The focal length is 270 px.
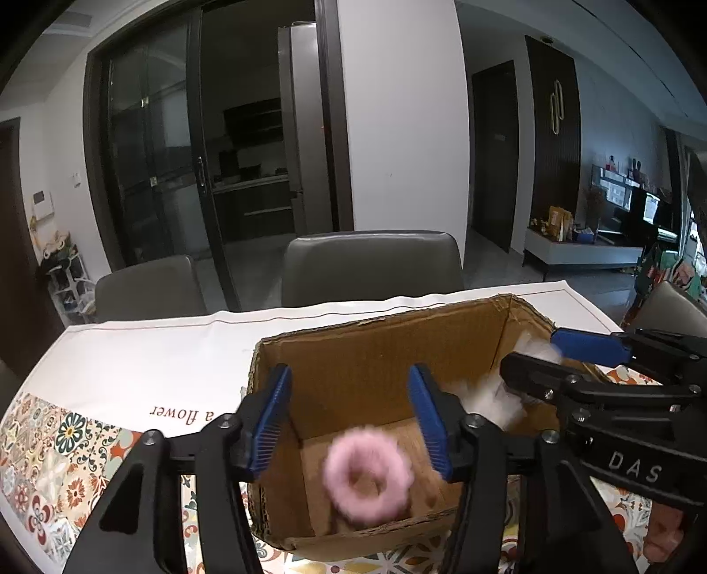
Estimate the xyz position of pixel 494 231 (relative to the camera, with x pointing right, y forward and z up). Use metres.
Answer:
(1.627, 2.706, 0.784)

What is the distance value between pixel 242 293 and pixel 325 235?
165.7cm

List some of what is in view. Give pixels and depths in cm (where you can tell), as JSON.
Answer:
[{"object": "fluffy pink ring-shaped scrunchie", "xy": [367, 479]}, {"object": "open brown cardboard box", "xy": [380, 367], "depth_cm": 22.6}]

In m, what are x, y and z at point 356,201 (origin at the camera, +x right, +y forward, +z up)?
(0.029, 1.188, 0.454)

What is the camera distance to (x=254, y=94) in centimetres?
234.8

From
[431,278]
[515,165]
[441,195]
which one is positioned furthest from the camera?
[515,165]

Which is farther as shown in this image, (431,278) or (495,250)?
(495,250)

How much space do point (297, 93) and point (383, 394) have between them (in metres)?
1.411

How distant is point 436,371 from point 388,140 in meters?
1.113

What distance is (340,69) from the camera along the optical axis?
0.858 meters

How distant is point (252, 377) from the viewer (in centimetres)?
15.8

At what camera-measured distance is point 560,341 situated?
0.131 metres

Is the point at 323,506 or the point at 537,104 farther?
the point at 537,104

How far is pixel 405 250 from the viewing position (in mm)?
524

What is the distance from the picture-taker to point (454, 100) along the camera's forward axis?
0.932 metres

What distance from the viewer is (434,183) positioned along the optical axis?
1149 millimetres

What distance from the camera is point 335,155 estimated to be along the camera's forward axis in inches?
42.21

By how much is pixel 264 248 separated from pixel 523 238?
8.848 ft
